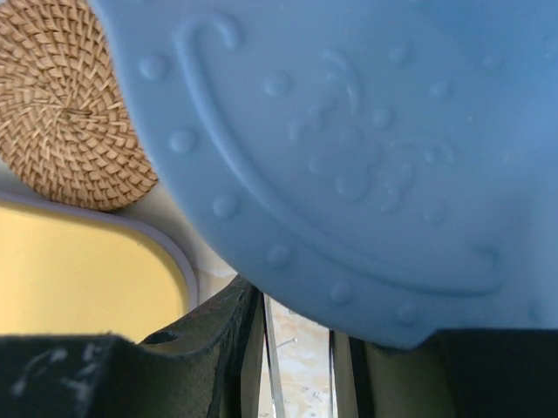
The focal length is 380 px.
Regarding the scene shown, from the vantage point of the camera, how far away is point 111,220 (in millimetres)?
183

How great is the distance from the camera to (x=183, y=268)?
0.186 metres

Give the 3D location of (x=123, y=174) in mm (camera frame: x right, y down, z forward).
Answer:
(-73, -16, 184)

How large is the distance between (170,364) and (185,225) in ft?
0.491

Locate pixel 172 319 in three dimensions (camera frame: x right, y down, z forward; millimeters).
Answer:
(-55, 57, 200)

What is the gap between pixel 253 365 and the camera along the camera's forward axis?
9.7 centimetres

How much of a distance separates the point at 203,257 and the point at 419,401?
162 millimetres

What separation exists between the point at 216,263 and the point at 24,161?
0.106 meters

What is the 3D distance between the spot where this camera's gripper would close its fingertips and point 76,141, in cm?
12.0

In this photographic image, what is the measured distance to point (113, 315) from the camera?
0.689 feet

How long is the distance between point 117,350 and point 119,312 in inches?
7.51

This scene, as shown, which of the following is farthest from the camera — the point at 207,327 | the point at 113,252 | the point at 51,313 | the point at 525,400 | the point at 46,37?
the point at 51,313

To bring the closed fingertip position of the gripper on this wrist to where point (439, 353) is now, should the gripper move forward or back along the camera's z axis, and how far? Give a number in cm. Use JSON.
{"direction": "back", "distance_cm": 11.3}

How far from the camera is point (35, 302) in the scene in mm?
221

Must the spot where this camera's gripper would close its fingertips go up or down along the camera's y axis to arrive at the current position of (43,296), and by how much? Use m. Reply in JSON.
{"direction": "down", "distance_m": 0.027}

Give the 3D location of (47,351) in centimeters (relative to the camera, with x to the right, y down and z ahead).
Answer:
(-2.0, 1.2, 3.4)

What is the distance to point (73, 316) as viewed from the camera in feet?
0.715

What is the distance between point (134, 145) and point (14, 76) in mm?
62

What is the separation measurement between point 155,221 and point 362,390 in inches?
6.06

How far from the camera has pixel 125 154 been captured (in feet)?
0.588

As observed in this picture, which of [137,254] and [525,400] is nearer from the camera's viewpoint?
[525,400]

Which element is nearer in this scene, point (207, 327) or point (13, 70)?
point (207, 327)

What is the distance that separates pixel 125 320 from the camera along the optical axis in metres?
0.209

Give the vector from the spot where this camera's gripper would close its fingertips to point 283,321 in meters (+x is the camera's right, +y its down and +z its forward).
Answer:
(-0.006, 0.038, 0.049)

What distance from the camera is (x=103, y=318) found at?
21.3 cm

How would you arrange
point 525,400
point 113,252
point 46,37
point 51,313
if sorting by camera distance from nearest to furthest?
point 525,400 → point 46,37 → point 113,252 → point 51,313

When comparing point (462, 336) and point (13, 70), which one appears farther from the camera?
point (13, 70)
